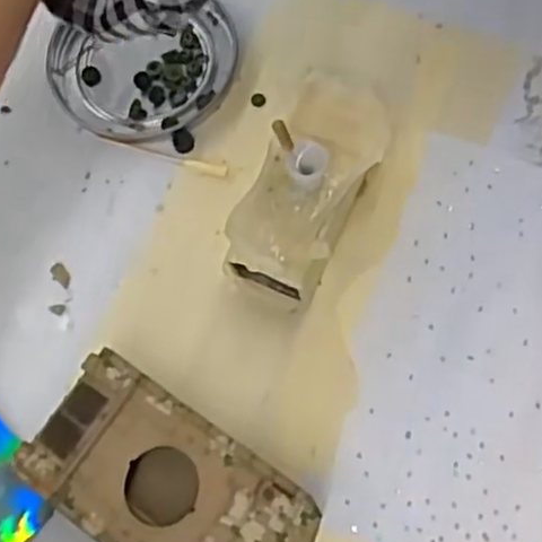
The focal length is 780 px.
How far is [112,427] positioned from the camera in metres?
0.271

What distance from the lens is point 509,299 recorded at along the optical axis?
297 millimetres

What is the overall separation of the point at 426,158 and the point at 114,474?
167 millimetres

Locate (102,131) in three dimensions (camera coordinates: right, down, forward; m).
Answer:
(-0.070, -0.058, 0.324)

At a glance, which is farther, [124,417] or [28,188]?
[28,188]

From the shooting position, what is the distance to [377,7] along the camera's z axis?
331 millimetres

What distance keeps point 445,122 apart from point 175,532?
0.615ft

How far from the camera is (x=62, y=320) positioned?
0.307 meters

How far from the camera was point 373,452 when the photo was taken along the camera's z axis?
287 mm

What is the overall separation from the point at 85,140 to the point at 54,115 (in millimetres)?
17

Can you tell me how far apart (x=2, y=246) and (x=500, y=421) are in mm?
203

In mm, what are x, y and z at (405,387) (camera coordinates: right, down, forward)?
(50, 43, 291)

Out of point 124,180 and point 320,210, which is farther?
point 124,180

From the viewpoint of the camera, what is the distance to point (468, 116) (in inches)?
12.57

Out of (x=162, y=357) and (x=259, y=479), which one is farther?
(x=162, y=357)

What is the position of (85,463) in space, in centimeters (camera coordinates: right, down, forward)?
(-6.1, 6.3, 26.9)

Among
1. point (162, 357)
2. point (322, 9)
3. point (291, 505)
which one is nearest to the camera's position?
point (291, 505)

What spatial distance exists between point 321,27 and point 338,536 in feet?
0.666

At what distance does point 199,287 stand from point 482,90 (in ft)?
0.475

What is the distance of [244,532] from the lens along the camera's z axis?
0.261 metres

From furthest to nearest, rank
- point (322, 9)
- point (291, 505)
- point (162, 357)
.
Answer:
point (322, 9)
point (162, 357)
point (291, 505)

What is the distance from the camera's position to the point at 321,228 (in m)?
0.274

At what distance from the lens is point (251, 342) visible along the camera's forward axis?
0.298 meters
